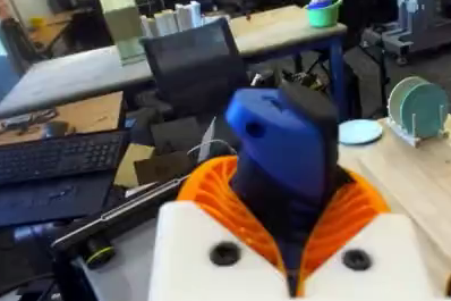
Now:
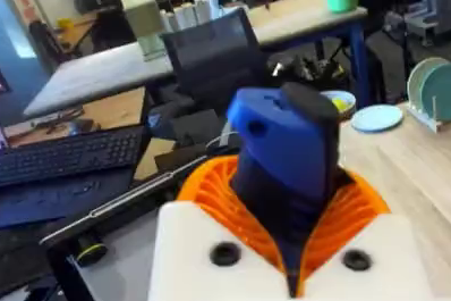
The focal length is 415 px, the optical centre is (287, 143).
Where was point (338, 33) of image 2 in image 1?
[317, 47]
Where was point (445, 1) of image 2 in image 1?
[420, 22]
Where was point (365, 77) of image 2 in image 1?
[342, 92]
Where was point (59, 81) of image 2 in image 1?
[31, 81]
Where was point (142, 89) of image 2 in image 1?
[119, 93]
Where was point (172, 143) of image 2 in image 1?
[151, 149]
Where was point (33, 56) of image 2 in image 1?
[4, 54]
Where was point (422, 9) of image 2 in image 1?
[397, 28]
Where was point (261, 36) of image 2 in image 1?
[242, 46]
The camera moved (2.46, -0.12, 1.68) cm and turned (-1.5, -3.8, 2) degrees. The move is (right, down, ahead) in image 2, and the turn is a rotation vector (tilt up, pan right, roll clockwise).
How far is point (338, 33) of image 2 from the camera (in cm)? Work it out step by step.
Match in image 1: (317, 47)
Lens distortion: small
Corrected for the turn = (317, 47) rotated by (1.5, 3.8, -2) degrees = (342, 33)
Disparity in x = 342 − 338 = 4 px, too small to triangulate
Depth by eye ≈ 207.4 cm
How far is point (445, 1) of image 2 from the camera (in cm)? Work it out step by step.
Match in image 1: (420, 22)
Lens distortion: small
Corrected for the turn = (420, 22) rotated by (1.5, 3.8, -2) degrees = (448, 2)
Disparity in x = 448 − 445 = 3 px, too small to triangulate
Depth by eye ≈ 363.3 cm
